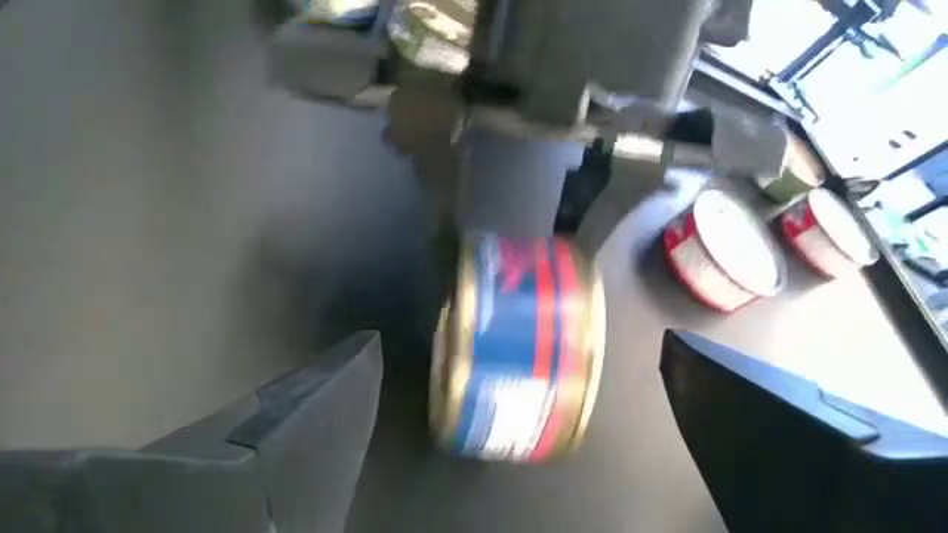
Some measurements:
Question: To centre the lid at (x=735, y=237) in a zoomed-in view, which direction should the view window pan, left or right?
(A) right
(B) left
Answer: A

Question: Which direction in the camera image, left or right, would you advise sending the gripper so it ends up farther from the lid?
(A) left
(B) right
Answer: A

